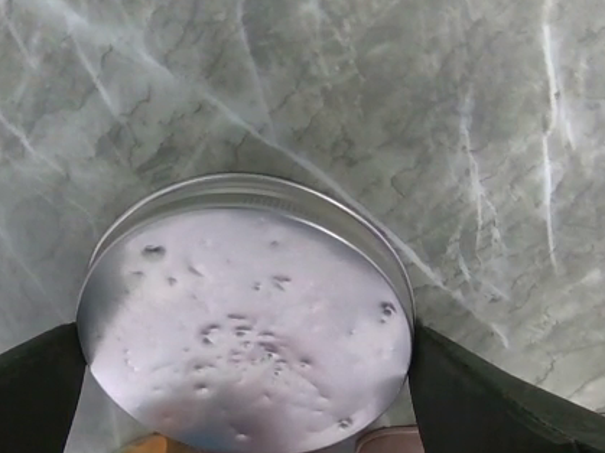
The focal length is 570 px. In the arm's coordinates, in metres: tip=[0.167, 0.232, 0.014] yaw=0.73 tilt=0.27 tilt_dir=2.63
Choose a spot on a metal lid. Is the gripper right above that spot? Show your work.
Metal lid: at (246, 315)
Where the gripper would land: (242, 340)
Error right in the picture ≈ 0.003 m
Error up in the picture ≈ 0.017 m
Picture right, in the arm's axes = (cos(yaw), sin(yaw)) = (cos(0.73), sin(0.73)) = (0.745, 0.667)
Picture up, in the arm's axes = (-sin(yaw), cos(yaw)) = (-0.667, 0.745)
Move = error right × picture right + error up × picture up = 0.003 × (0.745, 0.667) + 0.017 × (-0.667, 0.745) = (-0.009, 0.015) m
New position = tip + move = (0.167, 0.232) + (-0.009, 0.015) = (0.158, 0.247) m
Length of the move = √((-0.009)² + 0.015²) = 0.017 m
Lined up (within 0.02 m)? 0.017 < 0.02, so yes
